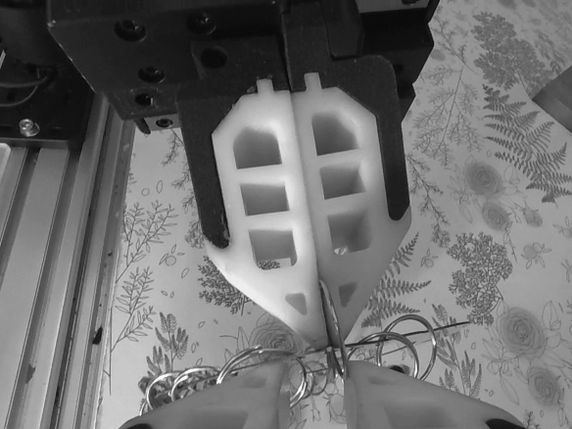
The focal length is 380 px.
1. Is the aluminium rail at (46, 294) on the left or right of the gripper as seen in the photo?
left
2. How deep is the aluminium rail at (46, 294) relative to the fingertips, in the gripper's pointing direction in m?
0.15
